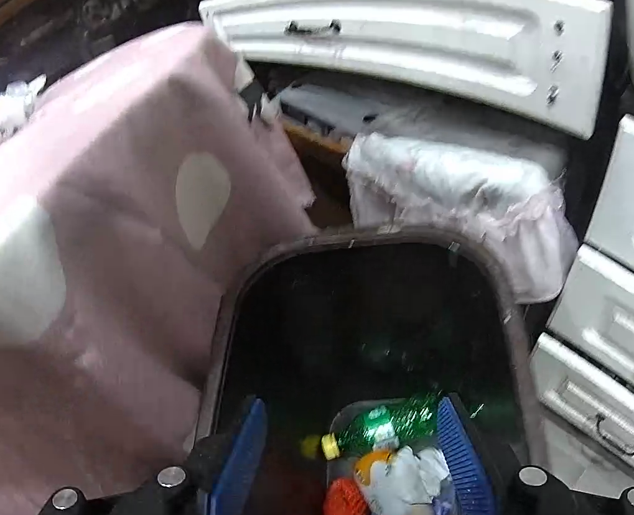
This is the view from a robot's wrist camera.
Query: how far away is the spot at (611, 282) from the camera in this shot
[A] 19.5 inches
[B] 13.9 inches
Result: B
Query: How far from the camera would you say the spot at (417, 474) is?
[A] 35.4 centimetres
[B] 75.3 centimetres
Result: A
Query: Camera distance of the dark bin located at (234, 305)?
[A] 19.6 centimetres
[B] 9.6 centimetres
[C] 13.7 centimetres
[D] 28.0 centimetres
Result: D
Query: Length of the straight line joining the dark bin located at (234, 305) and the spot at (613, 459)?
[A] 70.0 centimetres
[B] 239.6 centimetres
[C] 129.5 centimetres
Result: A
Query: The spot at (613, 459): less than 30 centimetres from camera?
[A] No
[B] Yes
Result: A
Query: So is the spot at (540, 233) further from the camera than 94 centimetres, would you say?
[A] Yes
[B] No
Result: B
